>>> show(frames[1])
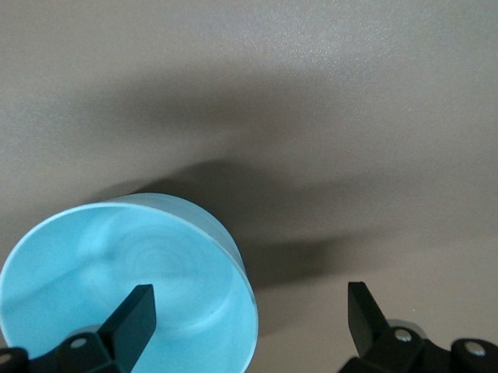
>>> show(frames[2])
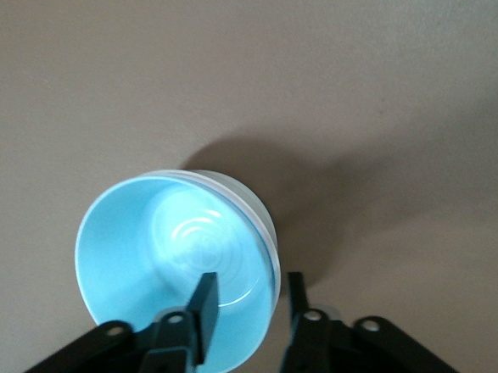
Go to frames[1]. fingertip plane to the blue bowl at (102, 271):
0.029 metres
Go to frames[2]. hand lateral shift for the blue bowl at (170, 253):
0.057 metres left
